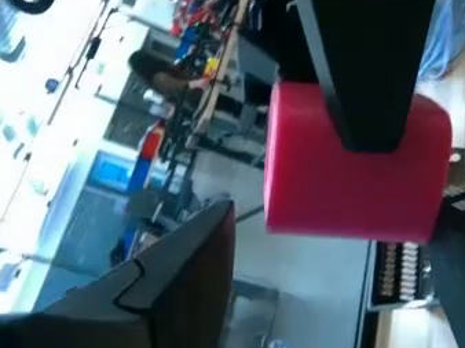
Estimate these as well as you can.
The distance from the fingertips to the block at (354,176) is 21 millimetres.
